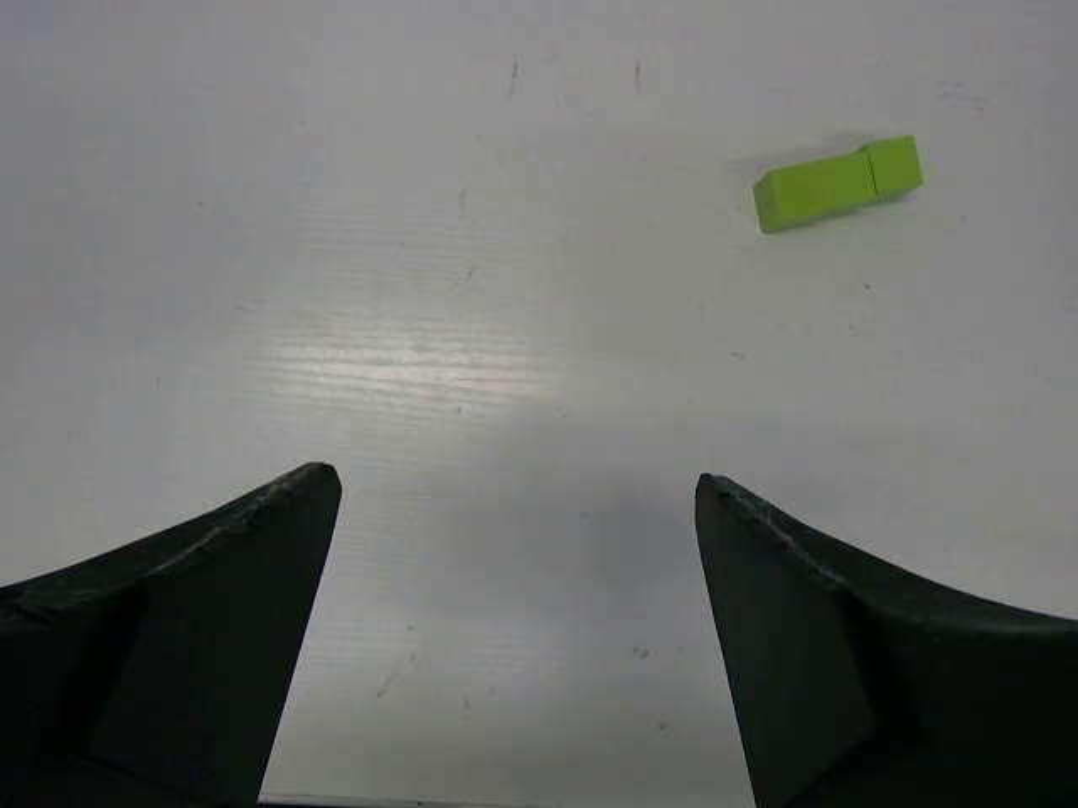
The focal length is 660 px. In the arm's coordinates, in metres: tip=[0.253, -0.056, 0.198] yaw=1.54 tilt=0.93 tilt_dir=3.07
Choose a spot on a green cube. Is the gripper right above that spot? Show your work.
Green cube: at (896, 164)
Going straight down, the gripper lands at: (507, 461)
Offset right in the picture ≈ 0.189 m
Offset up in the picture ≈ 0.148 m
Picture right, in the arm's axes = (cos(yaw), sin(yaw)) = (cos(1.54), sin(1.54)) = (0.031, 1.000)
Picture up, in the arm's axes = (-sin(yaw), cos(yaw)) = (-1.000, 0.031)
Move = offset right * picture right + offset up * picture up = 0.189 * (0.031, 1.000) + 0.148 * (-1.000, 0.031) = (-0.142, 0.194) m
New position = tip + move = (0.253, -0.056) + (-0.142, 0.194) = (0.111, 0.138) m
Length of the move = sqrt((-0.142)^2 + 0.194^2) = 0.240 m
Lined up (within 0.02 m)? 0.240 >= 0.02, so no
